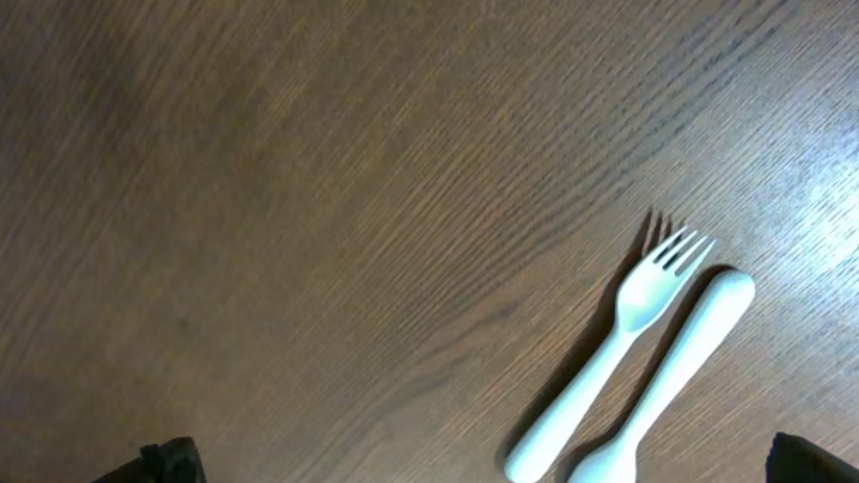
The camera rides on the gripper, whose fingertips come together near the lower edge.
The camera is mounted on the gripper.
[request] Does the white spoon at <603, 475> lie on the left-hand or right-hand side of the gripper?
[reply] right
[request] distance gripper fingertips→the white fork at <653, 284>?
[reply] 182 mm
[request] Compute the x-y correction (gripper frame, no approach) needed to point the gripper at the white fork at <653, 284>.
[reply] right by 82 mm, down by 42 mm
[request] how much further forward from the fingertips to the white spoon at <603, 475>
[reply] 147 mm
